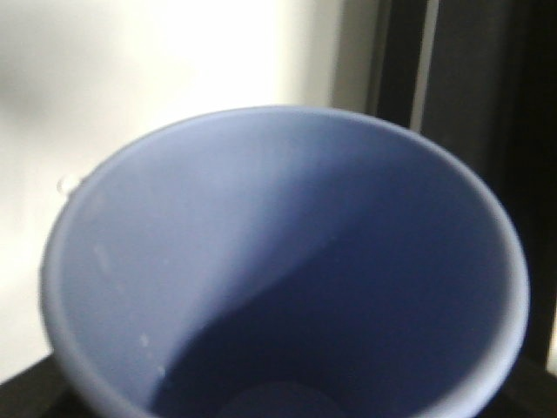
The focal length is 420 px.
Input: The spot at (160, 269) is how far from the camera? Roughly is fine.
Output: About 4 in.
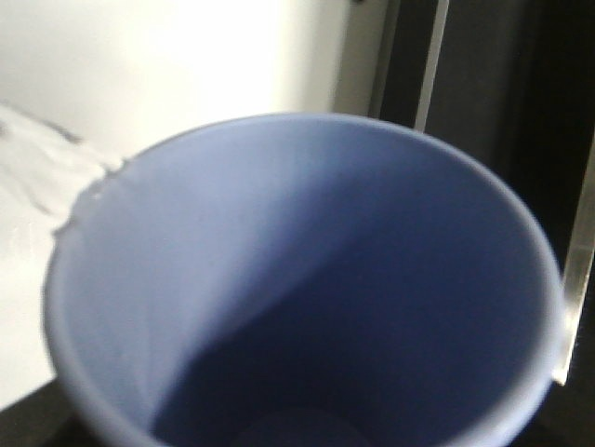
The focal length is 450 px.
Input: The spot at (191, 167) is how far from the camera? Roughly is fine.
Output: About 4 in.
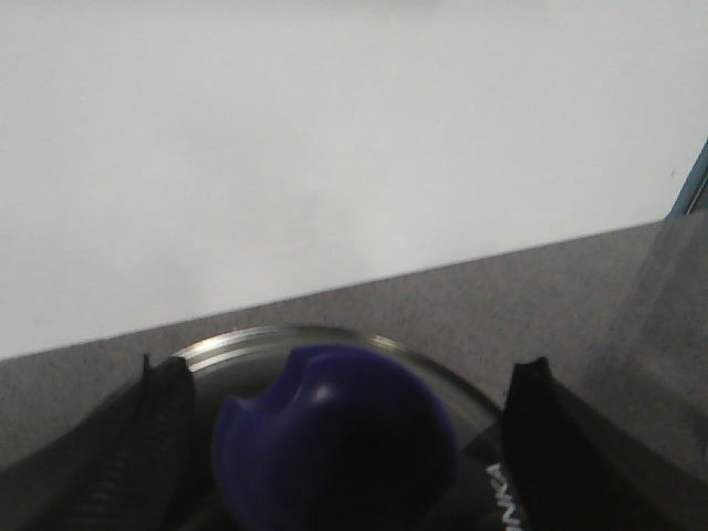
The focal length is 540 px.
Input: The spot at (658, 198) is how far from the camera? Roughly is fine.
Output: About 26 in.
